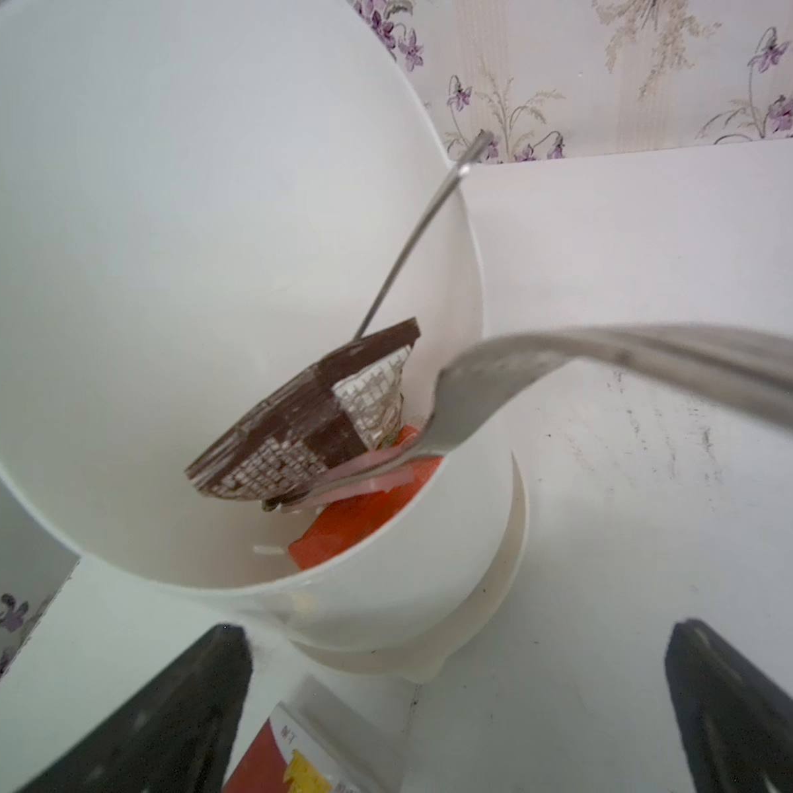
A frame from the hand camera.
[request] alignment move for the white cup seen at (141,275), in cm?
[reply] 10 centimeters to the left / 6 centimeters up
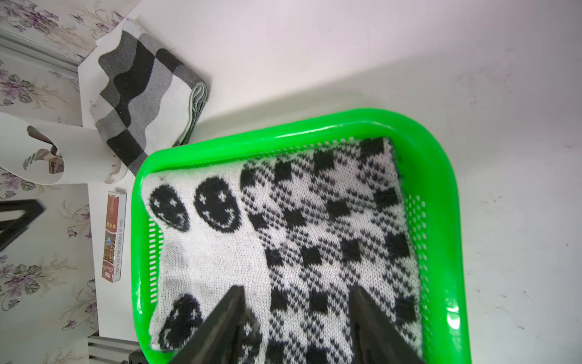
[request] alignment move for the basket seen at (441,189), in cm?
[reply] 10 centimeters to the right / 2 centimeters up
